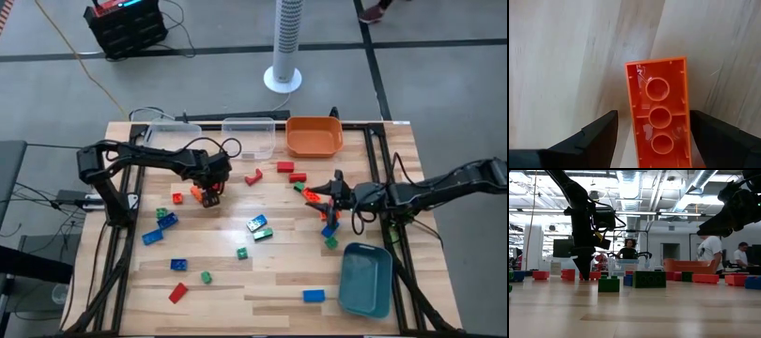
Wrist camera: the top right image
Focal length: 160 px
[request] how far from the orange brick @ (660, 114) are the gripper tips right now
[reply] 2.2 centimetres.
